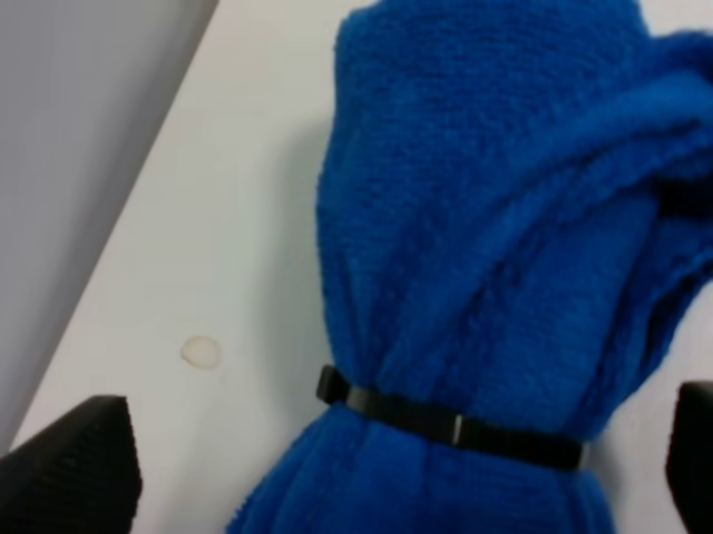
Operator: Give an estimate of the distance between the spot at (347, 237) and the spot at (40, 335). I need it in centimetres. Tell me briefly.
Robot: About 10.0 cm, straight-line.
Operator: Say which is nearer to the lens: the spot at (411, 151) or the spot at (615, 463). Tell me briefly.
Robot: The spot at (411, 151), it seems.
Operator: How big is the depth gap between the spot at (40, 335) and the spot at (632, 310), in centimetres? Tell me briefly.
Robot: Depth difference is 6.0 cm.
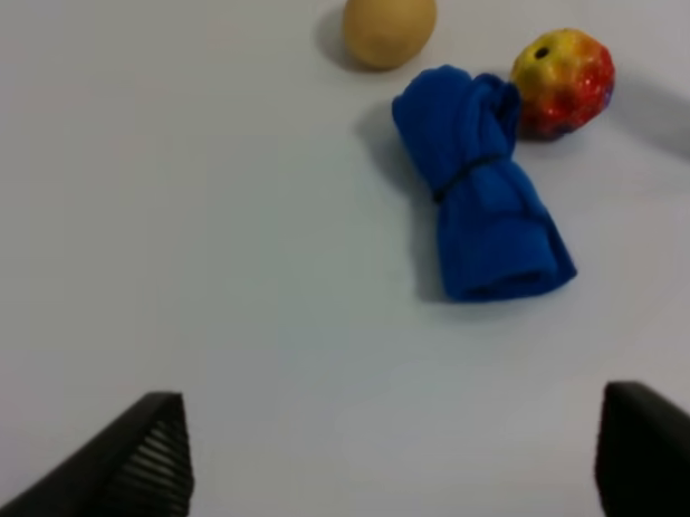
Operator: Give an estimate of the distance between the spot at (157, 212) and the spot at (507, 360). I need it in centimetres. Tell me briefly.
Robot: About 23.7 cm, straight-line.
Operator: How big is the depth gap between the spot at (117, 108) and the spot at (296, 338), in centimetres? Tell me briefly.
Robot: Depth difference is 8.6 cm.
